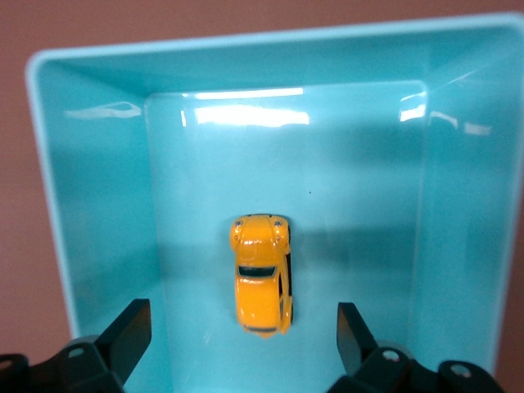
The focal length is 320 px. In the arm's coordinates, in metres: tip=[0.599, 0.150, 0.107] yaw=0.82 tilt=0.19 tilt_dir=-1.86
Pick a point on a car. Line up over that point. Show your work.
Car: at (262, 285)
Going straight down, the gripper lands at: (268, 264)
Gap right in the picture ≈ -0.003 m
Gap up in the picture ≈ -0.014 m
Picture right, in the arm's axes = (cos(yaw), sin(yaw)) = (cos(0.82), sin(0.82)) = (0.682, 0.731)
Picture up, in the arm's axes = (-sin(yaw), cos(yaw)) = (-0.731, 0.682)
Move = gap right · picture right + gap up · picture up = -0.003 · (0.682, 0.731) + (-0.014) · (-0.731, 0.682) = (0.008, -0.012) m
Goal = tip + move = (0.599, 0.150) + (0.008, -0.012) = (0.607, 0.138) m
Length of the move = √(0.008² + (-0.012)²) = 0.014 m
Already lined up (within 0.02 m)? 0.014 < 0.02, so yes
